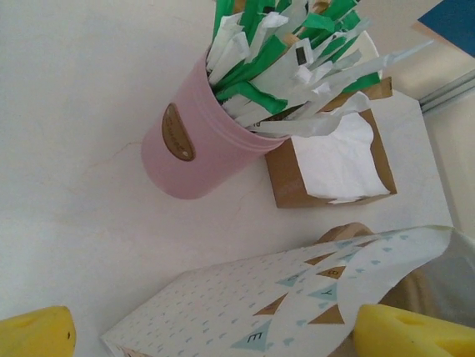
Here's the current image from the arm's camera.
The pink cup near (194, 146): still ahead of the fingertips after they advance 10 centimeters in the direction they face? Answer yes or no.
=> yes
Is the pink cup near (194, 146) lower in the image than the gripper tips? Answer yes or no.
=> no
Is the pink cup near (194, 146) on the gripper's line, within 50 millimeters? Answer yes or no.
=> yes
